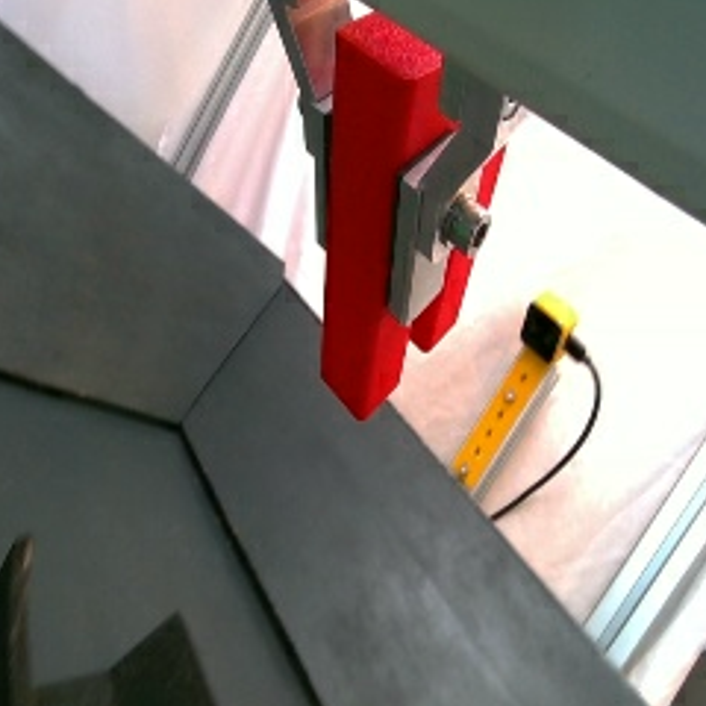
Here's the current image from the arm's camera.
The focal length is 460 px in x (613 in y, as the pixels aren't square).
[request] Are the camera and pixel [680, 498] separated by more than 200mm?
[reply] yes
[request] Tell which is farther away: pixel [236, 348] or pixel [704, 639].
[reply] Pixel [236, 348], I'd say.
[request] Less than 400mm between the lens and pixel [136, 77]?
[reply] no
